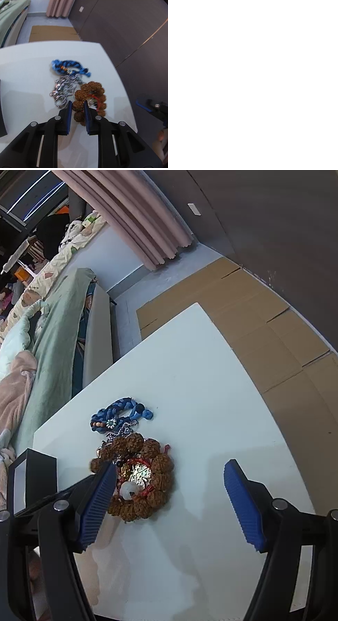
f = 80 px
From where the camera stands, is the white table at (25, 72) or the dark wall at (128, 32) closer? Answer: Between the white table at (25, 72) and the dark wall at (128, 32), the one that comes first in depth is the white table.
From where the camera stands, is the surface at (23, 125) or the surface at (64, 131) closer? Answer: Between the surface at (23, 125) and the surface at (64, 131), the one that comes first in depth is the surface at (64, 131).
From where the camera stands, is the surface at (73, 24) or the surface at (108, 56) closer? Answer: Between the surface at (73, 24) and the surface at (108, 56), the one that comes first in depth is the surface at (108, 56).
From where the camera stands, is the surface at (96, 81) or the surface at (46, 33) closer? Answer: Between the surface at (96, 81) and the surface at (46, 33), the one that comes first in depth is the surface at (96, 81).
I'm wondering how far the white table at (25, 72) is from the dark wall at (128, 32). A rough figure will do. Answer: The distance separating the dark wall at (128, 32) and the white table at (25, 72) is roughly 69 centimetres.
